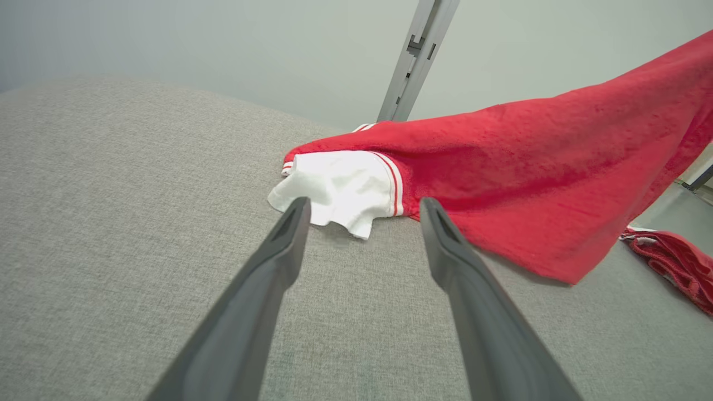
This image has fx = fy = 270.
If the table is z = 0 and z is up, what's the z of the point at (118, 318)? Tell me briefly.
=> The point at (118, 318) is 0.000 metres above the table.
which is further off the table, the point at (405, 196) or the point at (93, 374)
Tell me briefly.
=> Of the point at (405, 196) and the point at (93, 374), the point at (405, 196) is higher.
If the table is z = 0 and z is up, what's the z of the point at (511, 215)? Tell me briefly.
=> Measured up from the table, the point at (511, 215) is at 0.037 metres.
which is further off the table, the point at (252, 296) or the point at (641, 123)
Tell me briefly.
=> Of the point at (252, 296) and the point at (641, 123), the point at (641, 123) is higher.
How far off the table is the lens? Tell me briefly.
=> The lens's height over the table is 0.177 metres.
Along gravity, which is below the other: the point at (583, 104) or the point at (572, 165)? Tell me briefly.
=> The one that's lower is the point at (572, 165).
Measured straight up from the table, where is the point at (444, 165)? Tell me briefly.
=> Relative to the table, the height of the point at (444, 165) is 0.060 metres.
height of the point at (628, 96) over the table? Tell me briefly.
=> Relative to the table, the height of the point at (628, 96) is 0.167 metres.
